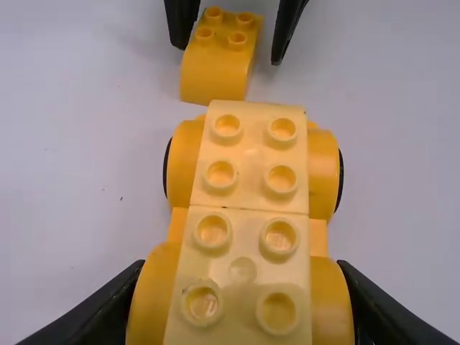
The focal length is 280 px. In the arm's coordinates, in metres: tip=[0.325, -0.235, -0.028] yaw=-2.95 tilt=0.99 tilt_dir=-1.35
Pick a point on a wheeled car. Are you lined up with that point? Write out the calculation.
Wheeled car: at (247, 161)
Where the gripper would land, going straight down: (237, 277)
Error right in the image ≈ 0.005 m
Error up in the image ≈ 0.026 m
Image right, in the arm's axes = (cos(yaw), sin(yaw)) = (cos(-2.95), sin(-2.95)) = (-0.982, -0.190)
Image up, in the arm's axes = (-sin(yaw), cos(yaw)) = (0.190, -0.982)
Move = error right * image right + error up * image up = 0.005 * (-0.982, -0.190) + 0.026 * (0.190, -0.982) = (0.000, -0.026) m
New position = tip + move = (0.325, -0.235) + (0.000, -0.026) = (0.325, -0.261) m
Length of the move = sqrt(0.000^2 + (-0.026)^2) = 0.026 m
Lined up (within 0.02 m)? 0.026 >= 0.02, so no
